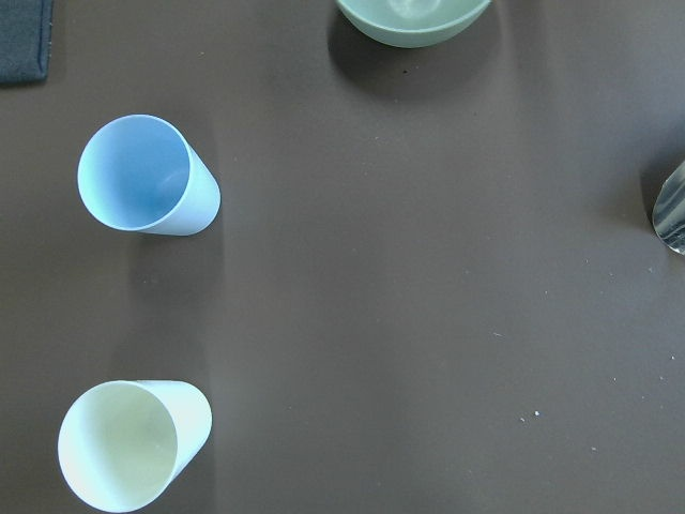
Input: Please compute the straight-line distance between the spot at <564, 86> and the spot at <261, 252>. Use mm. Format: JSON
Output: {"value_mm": 265}
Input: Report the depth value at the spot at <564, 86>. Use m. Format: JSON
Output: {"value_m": 0.378}
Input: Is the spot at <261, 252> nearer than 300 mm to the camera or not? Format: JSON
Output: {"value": false}
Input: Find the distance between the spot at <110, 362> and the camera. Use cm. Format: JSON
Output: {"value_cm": 38.7}
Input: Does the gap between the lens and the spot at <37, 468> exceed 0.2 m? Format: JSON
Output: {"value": true}
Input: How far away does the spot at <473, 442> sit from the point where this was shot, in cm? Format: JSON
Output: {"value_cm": 35.2}
